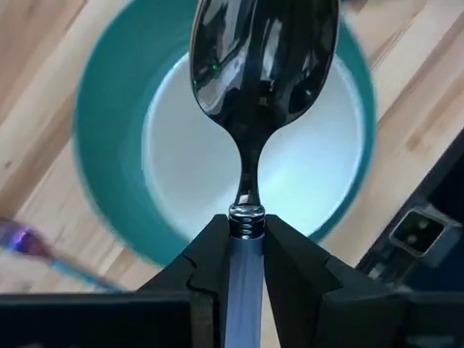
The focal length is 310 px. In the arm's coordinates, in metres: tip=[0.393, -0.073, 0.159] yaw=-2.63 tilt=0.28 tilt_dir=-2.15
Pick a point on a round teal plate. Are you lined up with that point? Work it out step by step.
Round teal plate: at (141, 46)
Spot straight below the gripper: (186, 158)
Offset right in the image ≈ -0.033 m
Offset up in the image ≈ 0.087 m
Image right, in the arm's axes = (cos(yaw), sin(yaw)) = (cos(-2.63), sin(-2.63)) = (-0.872, -0.490)
Image up, in the arm's axes = (-sin(yaw), cos(yaw)) = (0.490, -0.872)
Move = offset right * image right + offset up * image up = -0.033 * (-0.872, -0.490) + 0.087 * (0.490, -0.872) = (0.071, -0.060) m
New position = tip + move = (0.393, -0.073) + (0.071, -0.060) = (0.464, -0.133) m
Distance to move = sqrt(0.071^2 + (-0.060)^2) = 0.093 m
Lined up (within 0.02 m)? 0.093 >= 0.02, so no
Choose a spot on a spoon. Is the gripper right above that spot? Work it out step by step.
Spoon: at (262, 42)
Spot straight below the gripper: (186, 158)
Offset right in the image ≈ 0.001 m
Offset up in the image ≈ 0.061 m
Image right, in the arm's axes = (cos(yaw), sin(yaw)) = (cos(-2.63), sin(-2.63)) = (-0.872, -0.490)
Image up, in the arm's axes = (-sin(yaw), cos(yaw)) = (0.490, -0.872)
Move = offset right * image right + offset up * image up = 0.001 * (-0.872, -0.490) + 0.061 * (0.490, -0.872) = (0.029, -0.054) m
New position = tip + move = (0.393, -0.073) + (0.029, -0.054) = (0.422, -0.127) m
Distance to move = sqrt(0.029^2 + (-0.054)^2) = 0.061 m
Lined up (within 0.02 m)? 0.061 >= 0.02, so no
